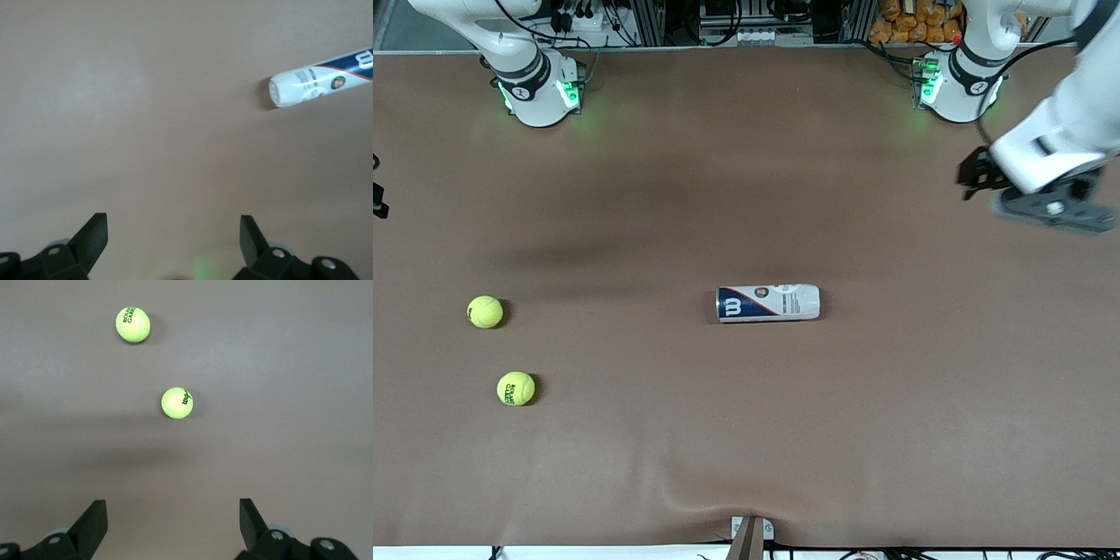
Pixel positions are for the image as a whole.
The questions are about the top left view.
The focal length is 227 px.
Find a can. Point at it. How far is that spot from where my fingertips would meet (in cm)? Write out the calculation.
Where the fingertips would meet: pixel (173, 228), depth ≈ 16.4 cm
Can: pixel (317, 79), depth ≈ 45.5 cm
Ahead = object depth - fingertip depth = 45.5 - 16.4 = 29.1 cm
Right of the fingertips ≈ 27.4 cm
Down from the fingertips ≈ -19.1 cm
Total distance = sqrt(ahead^2 + right^2 + down^2) = sqrt(29.1^2 + 27.4^2 + (-19.1)^2) = 44.3 cm
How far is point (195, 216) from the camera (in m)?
0.62
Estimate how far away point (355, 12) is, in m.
0.49
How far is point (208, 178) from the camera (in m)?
0.59
